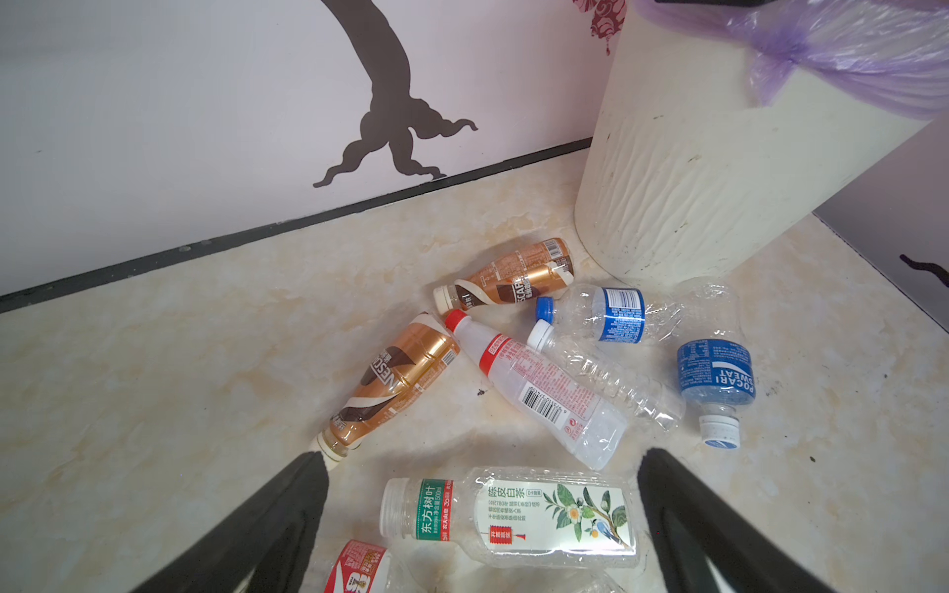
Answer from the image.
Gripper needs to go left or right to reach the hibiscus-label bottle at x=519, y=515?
From what I can see, right.
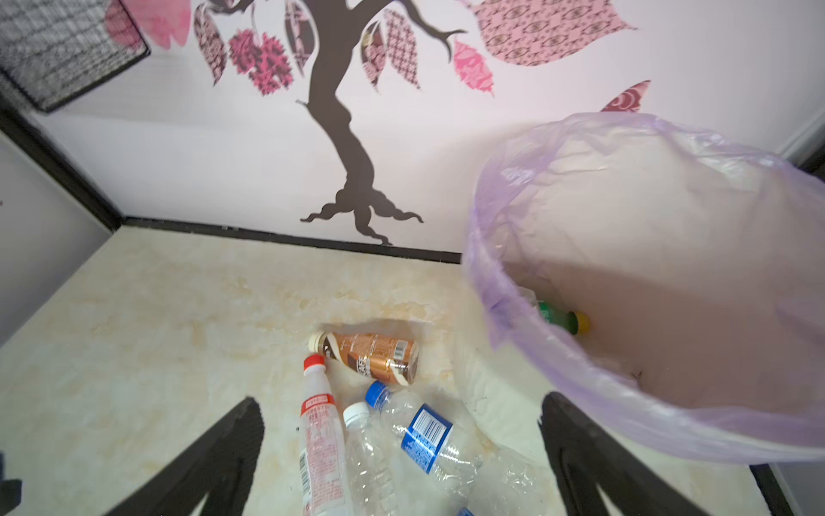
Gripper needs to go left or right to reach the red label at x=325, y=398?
From what I can see, left.
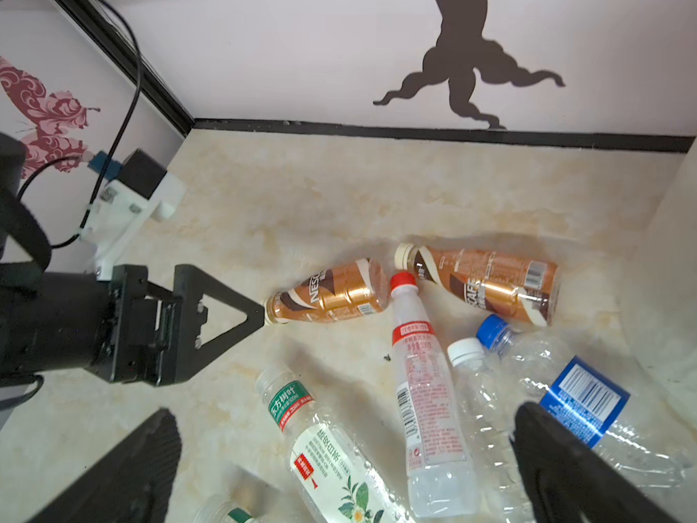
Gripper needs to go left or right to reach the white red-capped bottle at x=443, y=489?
From what I can see, right.
